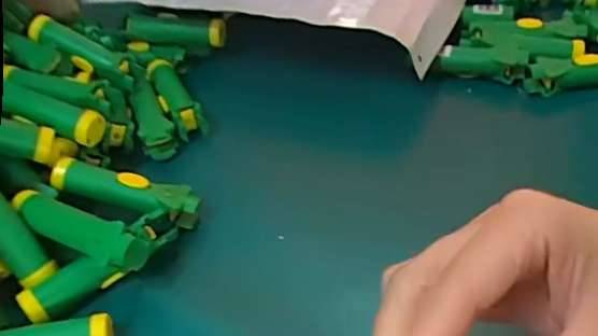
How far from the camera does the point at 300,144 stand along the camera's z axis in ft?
1.49

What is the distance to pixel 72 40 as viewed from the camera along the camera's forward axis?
1.363 ft

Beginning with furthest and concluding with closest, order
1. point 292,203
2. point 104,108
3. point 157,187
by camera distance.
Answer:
point 292,203, point 104,108, point 157,187

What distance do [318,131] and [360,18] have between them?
0.307ft

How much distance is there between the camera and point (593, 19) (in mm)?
433

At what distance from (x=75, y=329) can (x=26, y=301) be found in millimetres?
35

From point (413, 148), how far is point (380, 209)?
2.35 inches

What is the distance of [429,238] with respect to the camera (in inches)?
19.09

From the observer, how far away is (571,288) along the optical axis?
0.20 meters

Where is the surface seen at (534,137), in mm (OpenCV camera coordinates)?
(160, -21, 421)

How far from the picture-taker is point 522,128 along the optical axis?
0.42 meters

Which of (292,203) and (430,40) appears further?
(292,203)

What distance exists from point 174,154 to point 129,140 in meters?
0.03

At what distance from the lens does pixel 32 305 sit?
0.29 m

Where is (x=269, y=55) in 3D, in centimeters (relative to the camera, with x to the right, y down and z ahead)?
(-2.1, -8.0, 43.9)

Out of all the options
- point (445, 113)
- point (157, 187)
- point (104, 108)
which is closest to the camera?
point (157, 187)

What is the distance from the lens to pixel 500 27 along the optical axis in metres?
0.43

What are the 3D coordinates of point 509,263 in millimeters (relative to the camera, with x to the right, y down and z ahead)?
(65, 29, 190)

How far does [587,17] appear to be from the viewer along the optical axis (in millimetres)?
434

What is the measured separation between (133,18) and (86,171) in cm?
15.7

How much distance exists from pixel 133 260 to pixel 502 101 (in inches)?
10.34

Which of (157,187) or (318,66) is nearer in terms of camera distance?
(157,187)
